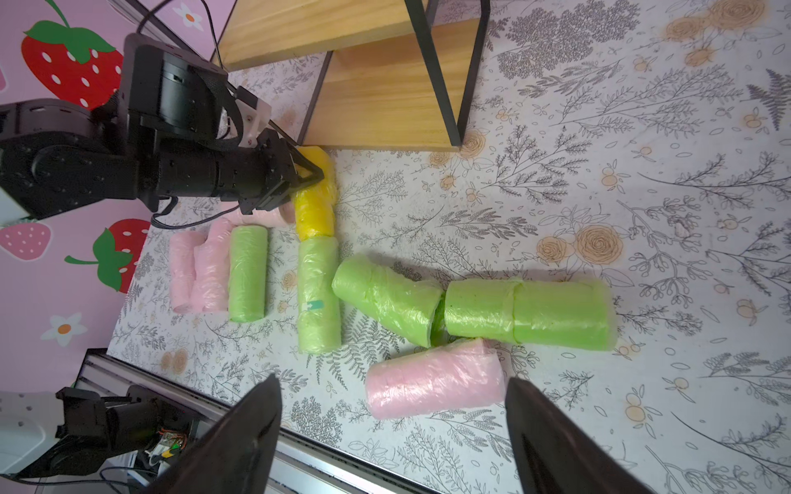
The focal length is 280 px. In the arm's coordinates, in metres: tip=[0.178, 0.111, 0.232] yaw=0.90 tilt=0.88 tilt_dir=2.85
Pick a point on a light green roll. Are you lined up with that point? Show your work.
Light green roll: pixel (399, 301)
Where the gripper would land if it went straight down: (473, 368)
Gap right in the image ≈ -0.070 m
Gap up in the image ≈ 0.059 m
Image right, in the arm's axes = (cos(yaw), sin(yaw)) = (cos(0.90), sin(0.90)) = (0.622, 0.783)
Image up, in the arm's axes = (-sin(yaw), cos(yaw)) = (-0.783, 0.622)
Move = gap right × image right + gap up × image up = -0.070 × (0.622, 0.783) + 0.059 × (-0.783, 0.622) = (-0.090, -0.018) m
New position = tip + move = (0.178, 0.111) + (-0.090, -0.018) = (0.088, 0.093) m
Length of the move = √((-0.090)² + (-0.018)²) = 0.092 m
Lined up (within 0.02 m)? 0.092 ≥ 0.02, so no
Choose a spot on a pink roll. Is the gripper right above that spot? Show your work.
Pink roll: pixel (449, 378)
Where the gripper would land if it went straight down: (473, 368)
Gap right in the image ≈ -0.024 m
Gap up in the image ≈ -0.009 m
Image right, in the arm's axes = (cos(yaw), sin(yaw)) = (cos(0.90), sin(0.90)) = (0.622, 0.783)
Image up, in the arm's axes = (-sin(yaw), cos(yaw)) = (-0.783, 0.622)
Move = gap right × image right + gap up × image up = -0.024 × (0.622, 0.783) + (-0.009) × (-0.783, 0.622) = (-0.008, -0.024) m
New position = tip + move = (0.178, 0.111) + (-0.008, -0.024) = (0.170, 0.087) m
Length of the move = √((-0.008)² + (-0.024)²) = 0.025 m
Lined up (within 0.02 m)? 0.025 ≥ 0.02, so no
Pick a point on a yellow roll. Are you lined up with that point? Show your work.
Yellow roll: pixel (314, 199)
Where the gripper would land if it went straight down: (473, 368)
Gap right in the image ≈ -0.200 m
Gap up in the image ≈ 0.199 m
Image right, in the arm's axes = (cos(yaw), sin(yaw)) = (cos(0.90), sin(0.90)) = (0.622, 0.783)
Image up, in the arm's axes = (-sin(yaw), cos(yaw)) = (-0.783, 0.622)
Move = gap right × image right + gap up × image up = -0.200 × (0.622, 0.783) + 0.199 × (-0.783, 0.622) = (-0.280, -0.033) m
New position = tip + move = (0.178, 0.111) + (-0.280, -0.033) = (-0.102, 0.078) m
Length of the move = √((-0.280)² + (-0.033)²) = 0.282 m
Lined up (within 0.02 m)? 0.282 ≥ 0.02, so no
